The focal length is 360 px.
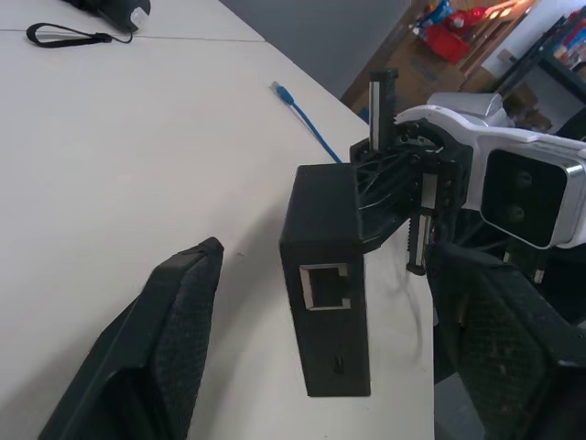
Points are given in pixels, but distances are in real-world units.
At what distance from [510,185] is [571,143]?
3.0 centimetres

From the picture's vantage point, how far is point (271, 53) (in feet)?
1.957

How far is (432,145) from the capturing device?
175mm

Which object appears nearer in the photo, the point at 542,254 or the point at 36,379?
the point at 36,379

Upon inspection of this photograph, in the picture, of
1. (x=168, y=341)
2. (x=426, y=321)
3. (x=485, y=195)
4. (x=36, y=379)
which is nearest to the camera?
(x=168, y=341)

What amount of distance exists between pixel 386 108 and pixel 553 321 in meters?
0.134

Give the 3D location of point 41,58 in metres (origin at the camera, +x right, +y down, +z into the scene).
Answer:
(-0.178, -0.116, 0.252)

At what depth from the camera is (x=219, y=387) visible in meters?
0.164

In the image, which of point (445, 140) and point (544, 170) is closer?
point (544, 170)

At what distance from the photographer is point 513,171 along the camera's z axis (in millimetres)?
155

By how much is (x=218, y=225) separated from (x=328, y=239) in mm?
170

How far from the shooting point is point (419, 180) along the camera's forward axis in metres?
0.170

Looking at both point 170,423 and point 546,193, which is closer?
point 170,423

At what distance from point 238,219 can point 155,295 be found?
188mm

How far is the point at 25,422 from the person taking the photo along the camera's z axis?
120 millimetres

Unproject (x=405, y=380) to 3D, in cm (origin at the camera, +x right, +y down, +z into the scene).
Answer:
(7.7, 11.0, 24.6)

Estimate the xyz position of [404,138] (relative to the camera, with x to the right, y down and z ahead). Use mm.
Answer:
(57, -42, 185)

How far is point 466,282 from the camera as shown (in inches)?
3.12

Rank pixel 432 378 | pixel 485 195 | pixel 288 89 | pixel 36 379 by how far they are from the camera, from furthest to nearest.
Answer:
pixel 288 89, pixel 432 378, pixel 485 195, pixel 36 379

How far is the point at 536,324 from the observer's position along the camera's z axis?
6.1cm

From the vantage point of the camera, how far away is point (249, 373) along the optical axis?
177 millimetres

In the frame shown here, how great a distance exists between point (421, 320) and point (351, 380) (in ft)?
0.784

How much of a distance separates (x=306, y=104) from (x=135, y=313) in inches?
19.27
